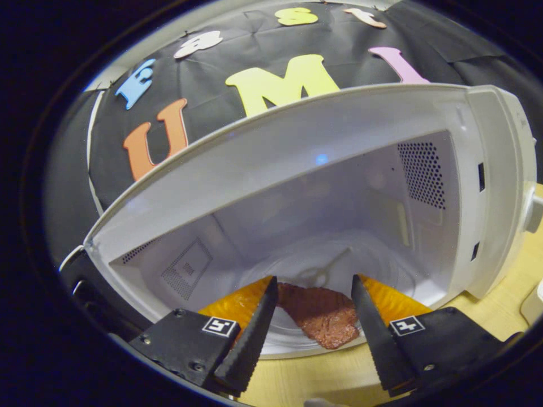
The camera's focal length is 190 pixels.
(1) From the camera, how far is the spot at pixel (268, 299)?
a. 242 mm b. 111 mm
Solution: b
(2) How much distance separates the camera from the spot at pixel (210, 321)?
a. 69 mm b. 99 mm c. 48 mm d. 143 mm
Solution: a
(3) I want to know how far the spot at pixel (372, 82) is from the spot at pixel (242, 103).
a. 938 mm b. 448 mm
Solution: b
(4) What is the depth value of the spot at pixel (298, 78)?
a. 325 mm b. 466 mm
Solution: b
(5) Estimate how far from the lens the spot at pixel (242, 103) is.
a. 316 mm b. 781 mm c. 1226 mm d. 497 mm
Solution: d
